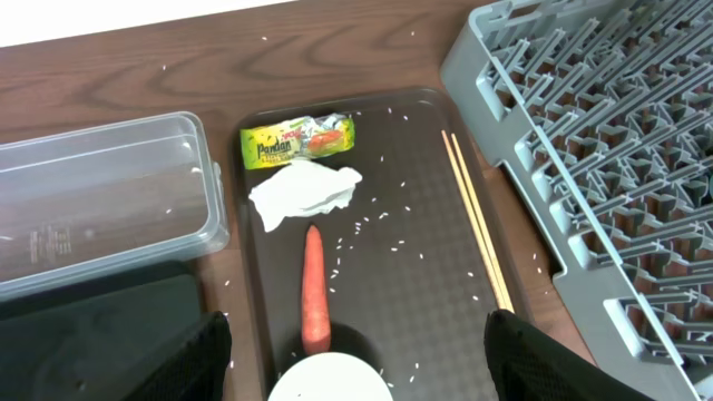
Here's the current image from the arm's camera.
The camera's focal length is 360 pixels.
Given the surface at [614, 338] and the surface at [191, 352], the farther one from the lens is the surface at [614, 338].
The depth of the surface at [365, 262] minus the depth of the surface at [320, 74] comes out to -3.2 inches.
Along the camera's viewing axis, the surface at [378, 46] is 20.5 inches out.
